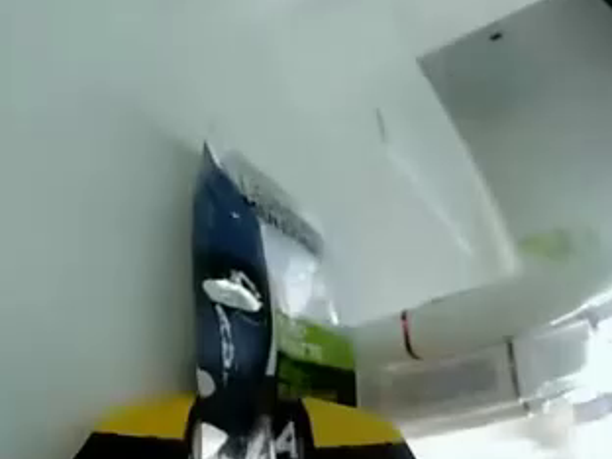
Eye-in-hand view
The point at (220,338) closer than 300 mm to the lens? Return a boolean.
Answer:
true
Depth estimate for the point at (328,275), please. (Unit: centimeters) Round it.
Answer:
21 cm
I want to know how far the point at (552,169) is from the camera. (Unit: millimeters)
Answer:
2435 mm
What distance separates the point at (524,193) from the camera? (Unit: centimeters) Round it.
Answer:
251 cm
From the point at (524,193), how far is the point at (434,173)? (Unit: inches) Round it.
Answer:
92 in
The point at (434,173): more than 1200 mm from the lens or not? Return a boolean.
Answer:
false
